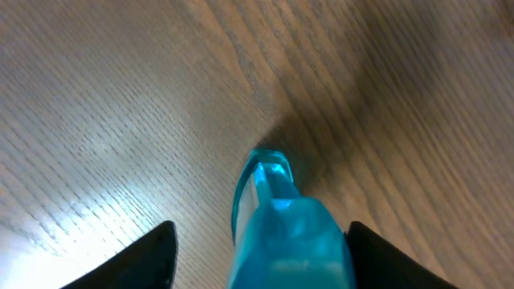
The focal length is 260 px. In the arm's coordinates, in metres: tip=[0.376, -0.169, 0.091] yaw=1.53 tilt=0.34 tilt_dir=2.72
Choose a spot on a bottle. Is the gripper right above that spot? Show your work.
Bottle: pixel (291, 255)
Spot straight below the gripper: (239, 171)
Offset right in the picture ≈ 0.005 m
Offset up in the picture ≈ 0.009 m (as if seen from straight overhead; perspective puts the point's pixel below the landing spot)
Picture right, in the arm's axes = (cos(yaw), sin(yaw)) = (cos(1.53), sin(1.53)) = (0.041, 0.999)
Picture up, in the arm's axes = (-sin(yaw), cos(yaw)) = (-0.999, 0.041)
Move = offset right * picture right + offset up * picture up = 0.005 * (0.041, 0.999) + 0.009 * (-0.999, 0.041) = (-0.009, 0.005) m
New position = tip + move = (0.376, -0.169) + (-0.009, 0.005) = (0.367, -0.164) m
Distance to move = sqrt((-0.009)^2 + 0.005^2) = 0.010 m
Lined up (within 0.02 m)? 0.010 < 0.02, so yes
